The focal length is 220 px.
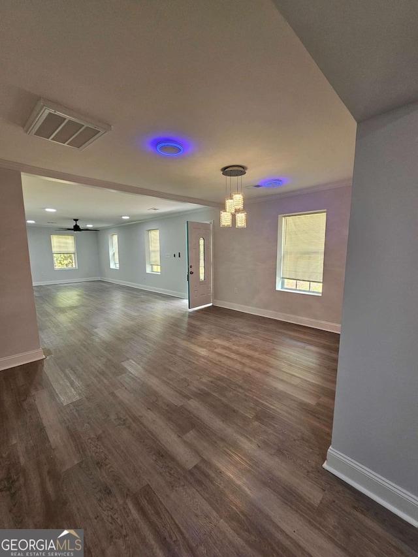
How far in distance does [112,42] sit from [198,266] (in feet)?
14.6

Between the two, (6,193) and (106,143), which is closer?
(106,143)

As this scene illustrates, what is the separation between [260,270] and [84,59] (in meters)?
4.14

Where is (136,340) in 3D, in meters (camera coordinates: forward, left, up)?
(3.60, 1.20, -1.02)

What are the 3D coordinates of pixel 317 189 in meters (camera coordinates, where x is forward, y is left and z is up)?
(3.82, -1.89, 1.56)

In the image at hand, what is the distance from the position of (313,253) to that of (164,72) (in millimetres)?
3594

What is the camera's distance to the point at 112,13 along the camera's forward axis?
3.16 feet

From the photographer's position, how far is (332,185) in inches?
143

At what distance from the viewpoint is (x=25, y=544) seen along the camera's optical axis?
43.3 inches

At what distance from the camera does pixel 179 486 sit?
1.36 meters

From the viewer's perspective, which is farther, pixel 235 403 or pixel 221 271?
pixel 221 271

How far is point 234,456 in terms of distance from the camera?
61.6 inches

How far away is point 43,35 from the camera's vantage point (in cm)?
106

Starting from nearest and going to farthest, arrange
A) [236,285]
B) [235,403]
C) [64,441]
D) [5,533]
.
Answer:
[5,533], [64,441], [235,403], [236,285]

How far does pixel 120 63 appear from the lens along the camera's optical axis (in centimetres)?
122

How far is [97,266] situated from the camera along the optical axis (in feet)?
34.2

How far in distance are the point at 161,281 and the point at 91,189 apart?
385cm

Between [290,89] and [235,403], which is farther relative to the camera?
[235,403]

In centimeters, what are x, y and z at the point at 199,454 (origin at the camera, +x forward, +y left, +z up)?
(158, 7, -127)

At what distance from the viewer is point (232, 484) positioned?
4.50ft

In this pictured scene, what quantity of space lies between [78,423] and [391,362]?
2.36 meters

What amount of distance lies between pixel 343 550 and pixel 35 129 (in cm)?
336

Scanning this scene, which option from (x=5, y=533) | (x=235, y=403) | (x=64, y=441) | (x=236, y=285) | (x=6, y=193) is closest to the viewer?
(x=5, y=533)
